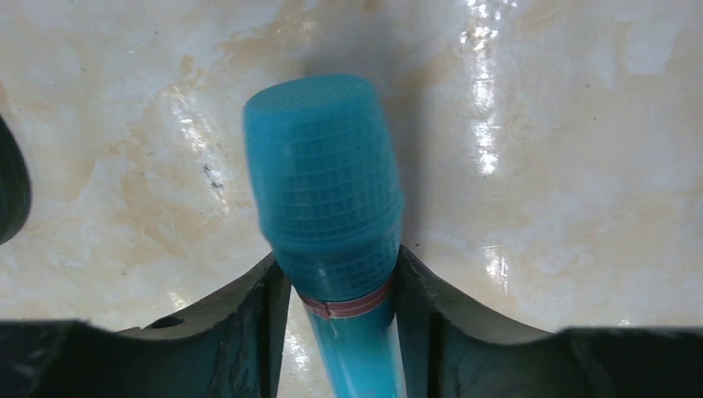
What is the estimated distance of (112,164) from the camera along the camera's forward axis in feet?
0.462

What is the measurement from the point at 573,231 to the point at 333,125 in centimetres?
10.8

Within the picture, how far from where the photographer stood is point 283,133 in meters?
0.090

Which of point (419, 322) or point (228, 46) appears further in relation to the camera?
point (228, 46)

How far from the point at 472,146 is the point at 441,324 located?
0.240ft

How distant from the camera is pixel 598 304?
0.157 meters

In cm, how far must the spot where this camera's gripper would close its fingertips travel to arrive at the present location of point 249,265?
4.5

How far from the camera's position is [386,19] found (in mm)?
108

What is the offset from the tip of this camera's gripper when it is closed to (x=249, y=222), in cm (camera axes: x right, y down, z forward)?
(-3.9, -1.2, 0.1)

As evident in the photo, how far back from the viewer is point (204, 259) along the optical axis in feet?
0.534

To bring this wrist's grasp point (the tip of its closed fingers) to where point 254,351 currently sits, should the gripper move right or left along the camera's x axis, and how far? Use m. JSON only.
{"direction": "left", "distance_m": 0.019}

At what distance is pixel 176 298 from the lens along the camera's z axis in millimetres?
177

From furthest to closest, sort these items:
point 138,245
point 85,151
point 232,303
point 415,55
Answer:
point 138,245
point 85,151
point 415,55
point 232,303

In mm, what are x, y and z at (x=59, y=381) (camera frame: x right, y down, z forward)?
(-27, 16, 32)

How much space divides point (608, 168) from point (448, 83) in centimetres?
6.6

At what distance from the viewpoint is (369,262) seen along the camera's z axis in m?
0.109

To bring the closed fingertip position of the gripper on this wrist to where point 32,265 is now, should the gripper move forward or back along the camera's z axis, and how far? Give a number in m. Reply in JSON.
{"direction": "forward", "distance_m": 0.025}

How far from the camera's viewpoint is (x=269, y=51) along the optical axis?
0.377 feet

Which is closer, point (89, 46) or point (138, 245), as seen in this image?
point (89, 46)

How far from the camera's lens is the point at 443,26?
0.352 ft

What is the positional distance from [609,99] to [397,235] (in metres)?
0.081

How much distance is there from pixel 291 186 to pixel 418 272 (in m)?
0.047

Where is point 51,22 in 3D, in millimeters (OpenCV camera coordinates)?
(-98, -58, 116)

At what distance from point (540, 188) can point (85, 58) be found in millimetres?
167

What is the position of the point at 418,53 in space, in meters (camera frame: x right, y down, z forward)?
(0.021, -0.046, 0.112)

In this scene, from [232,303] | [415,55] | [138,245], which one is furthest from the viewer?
[138,245]

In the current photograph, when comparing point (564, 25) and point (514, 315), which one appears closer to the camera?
point (564, 25)
